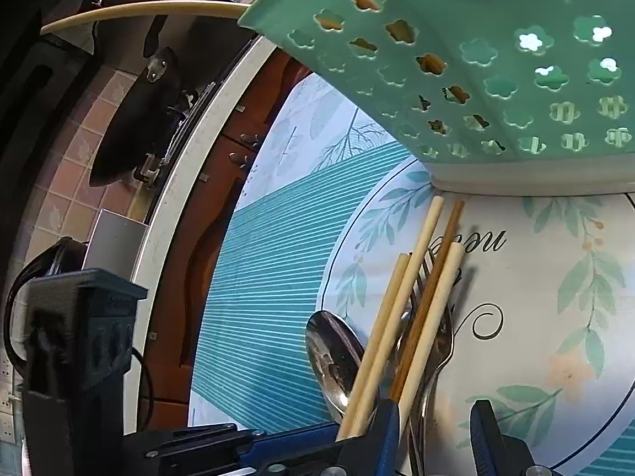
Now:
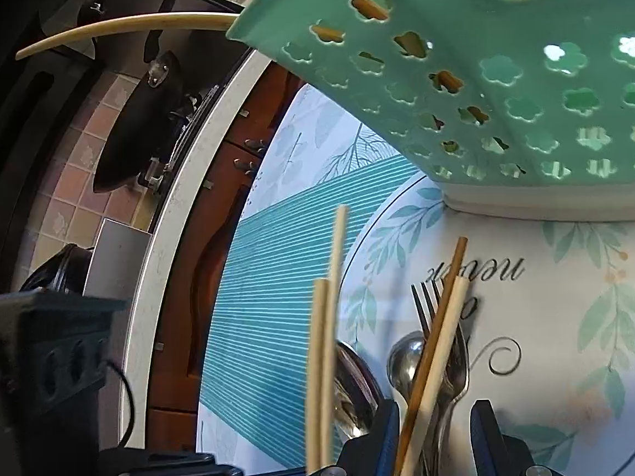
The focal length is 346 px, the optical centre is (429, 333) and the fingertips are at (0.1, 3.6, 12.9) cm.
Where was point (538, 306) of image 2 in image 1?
[520, 274]
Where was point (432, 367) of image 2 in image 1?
[421, 338]
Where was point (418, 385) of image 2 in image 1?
[407, 354]
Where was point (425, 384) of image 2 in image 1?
[414, 353]
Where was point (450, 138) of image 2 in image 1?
[435, 117]
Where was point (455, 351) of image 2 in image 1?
[442, 321]
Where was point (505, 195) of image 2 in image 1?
[487, 173]
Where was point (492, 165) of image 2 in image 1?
[474, 143]
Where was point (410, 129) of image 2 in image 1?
[399, 110]
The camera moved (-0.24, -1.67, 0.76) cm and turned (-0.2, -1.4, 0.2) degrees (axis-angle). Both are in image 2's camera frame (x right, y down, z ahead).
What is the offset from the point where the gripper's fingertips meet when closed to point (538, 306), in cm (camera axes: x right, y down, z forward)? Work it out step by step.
Match in image 1: (520, 274)
Lens distortion: small
Corrected for the turn = (520, 274) rotated by (0.2, 1.4, -0.2) degrees = (529, 272)
Shift in y = 272 - 306 = -34 px
Pixels from centre = 272 - 333 = -61 px
Depth = (focal length · move down - pixels from centre · move ahead) / shift = (346 · (-1.67) - (-61) · 0.76) / (-34) = (-577.82 - (-46.36)) / (-34) = -531.46 / (-34) = 15.6 cm
Right of the camera ≈ 5.1 cm
Down from the camera ≈ -1.3 cm
Offset = (right, down, depth) - fingertips = (5.1, -1.3, 15.6) - (0.1, 3.6, 12.9) = (5.0, -4.9, 2.7) cm
Between the fingers? no
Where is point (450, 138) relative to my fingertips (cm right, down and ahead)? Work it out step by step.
Match in image 1: (435, 117)
Lens distortion: too large to triangulate
Estimated depth ≈ 12.1 cm
Right of the camera ≈ 0.8 cm
Down from the camera ≈ -7.7 cm
Offset = (right, down, depth) - fingertips = (0.8, -7.7, 12.1) - (0.1, 3.6, 12.9) = (0.7, -11.3, -0.8) cm
Between the fingers? no
